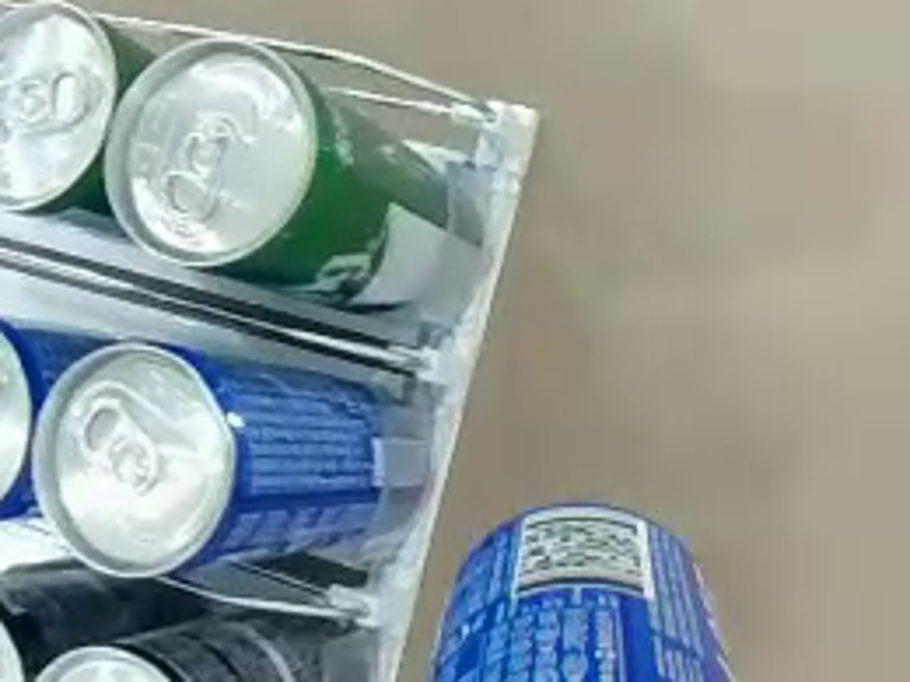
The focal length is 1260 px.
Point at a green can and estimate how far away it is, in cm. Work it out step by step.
Location: (250, 176)
Edge pixels: (265, 281), (318, 85)
Size in the image = sqrt((318 - 265)**2 + (281 - 85)**2) = 203 px
Actual size ~ 4.7 cm
Distance from the camera = focal length * actual size / size in the image = 1260 * 4.7 / 203 = 29.2 cm
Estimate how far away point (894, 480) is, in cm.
37.9
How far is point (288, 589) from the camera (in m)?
0.390
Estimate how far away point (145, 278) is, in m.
0.422
